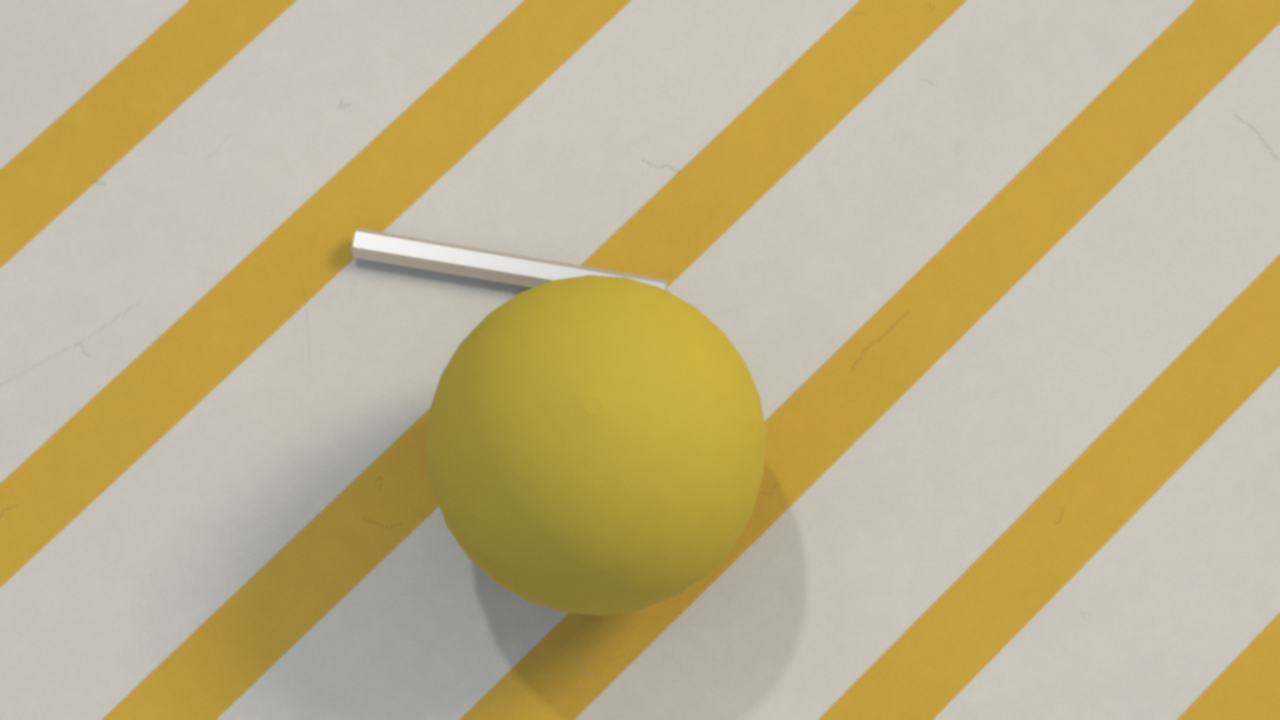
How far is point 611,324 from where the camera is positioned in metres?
0.37

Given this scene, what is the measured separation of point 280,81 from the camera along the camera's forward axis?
42.3 cm

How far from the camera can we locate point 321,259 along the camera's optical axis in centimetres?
41.6

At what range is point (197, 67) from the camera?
1.389 feet

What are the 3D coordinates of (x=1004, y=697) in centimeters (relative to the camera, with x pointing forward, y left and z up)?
(39.9, -5.2, -4.8)

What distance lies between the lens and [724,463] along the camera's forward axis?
14.54 inches

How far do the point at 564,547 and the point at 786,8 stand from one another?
103 mm

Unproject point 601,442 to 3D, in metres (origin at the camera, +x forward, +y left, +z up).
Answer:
(0.362, 0.005, -0.011)

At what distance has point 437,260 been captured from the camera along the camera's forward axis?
41.2cm

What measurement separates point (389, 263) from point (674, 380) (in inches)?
2.57

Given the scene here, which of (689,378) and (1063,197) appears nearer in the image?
(689,378)

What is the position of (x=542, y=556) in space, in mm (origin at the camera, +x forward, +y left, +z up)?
(368, 13, -26)

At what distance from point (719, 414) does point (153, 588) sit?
91 millimetres

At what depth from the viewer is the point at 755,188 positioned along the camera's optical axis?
418 mm

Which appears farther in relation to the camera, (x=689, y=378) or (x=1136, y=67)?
(x=1136, y=67)

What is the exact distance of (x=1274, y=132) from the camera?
0.42 metres

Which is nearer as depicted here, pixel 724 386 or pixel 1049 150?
pixel 724 386

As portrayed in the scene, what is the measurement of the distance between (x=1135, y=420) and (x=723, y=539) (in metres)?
0.07

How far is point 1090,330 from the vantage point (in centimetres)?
41.3

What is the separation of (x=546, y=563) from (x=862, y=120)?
93mm
